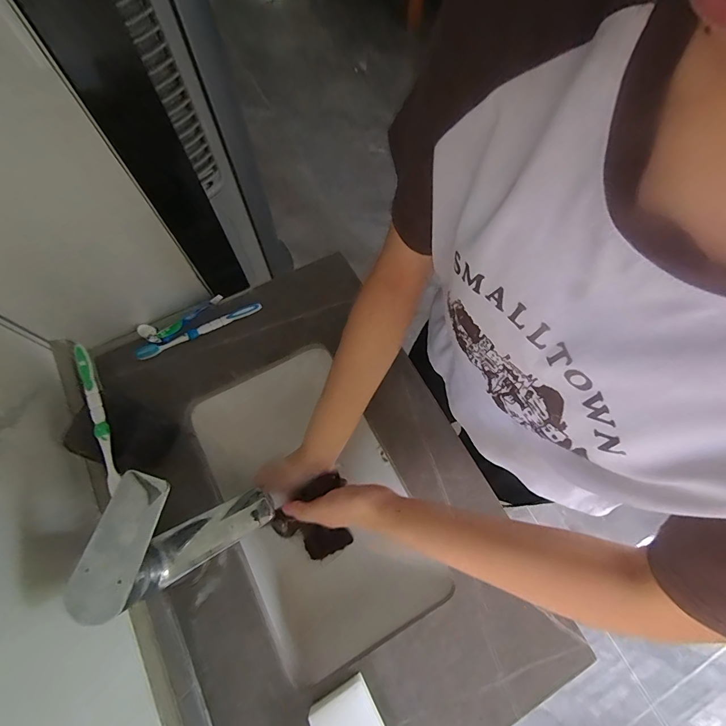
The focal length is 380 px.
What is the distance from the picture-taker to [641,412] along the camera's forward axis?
20.8 centimetres

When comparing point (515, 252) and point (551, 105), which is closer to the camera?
point (551, 105)

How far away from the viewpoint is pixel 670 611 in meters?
0.242

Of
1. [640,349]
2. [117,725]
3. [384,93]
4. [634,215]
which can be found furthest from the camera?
[384,93]

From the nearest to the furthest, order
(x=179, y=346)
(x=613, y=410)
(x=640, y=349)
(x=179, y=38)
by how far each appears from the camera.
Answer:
(x=640, y=349)
(x=613, y=410)
(x=179, y=346)
(x=179, y=38)

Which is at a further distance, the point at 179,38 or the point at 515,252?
the point at 179,38

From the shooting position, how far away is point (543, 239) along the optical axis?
217mm

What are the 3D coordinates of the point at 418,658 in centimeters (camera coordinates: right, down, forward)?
(6.0, 31.8, 41.3)

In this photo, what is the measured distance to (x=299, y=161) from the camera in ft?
5.830

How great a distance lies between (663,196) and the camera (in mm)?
160

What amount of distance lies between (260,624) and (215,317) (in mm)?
384

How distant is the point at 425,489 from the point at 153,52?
0.826 metres

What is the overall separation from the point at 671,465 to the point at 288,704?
43.0 centimetres

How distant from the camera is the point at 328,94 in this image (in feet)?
6.393

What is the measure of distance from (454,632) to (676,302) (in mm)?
408

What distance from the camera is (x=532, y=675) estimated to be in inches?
16.08

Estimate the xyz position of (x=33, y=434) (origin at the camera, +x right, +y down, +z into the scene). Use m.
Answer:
(-0.318, 0.069, 0.369)

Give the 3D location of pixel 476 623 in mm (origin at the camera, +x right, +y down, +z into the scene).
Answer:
(126, 290, 426)

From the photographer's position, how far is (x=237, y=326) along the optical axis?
1.788 ft

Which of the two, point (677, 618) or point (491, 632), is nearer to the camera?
point (677, 618)

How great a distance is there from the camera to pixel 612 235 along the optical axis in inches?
7.21

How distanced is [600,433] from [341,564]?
433 millimetres

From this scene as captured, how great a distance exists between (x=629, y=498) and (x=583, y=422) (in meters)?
0.066
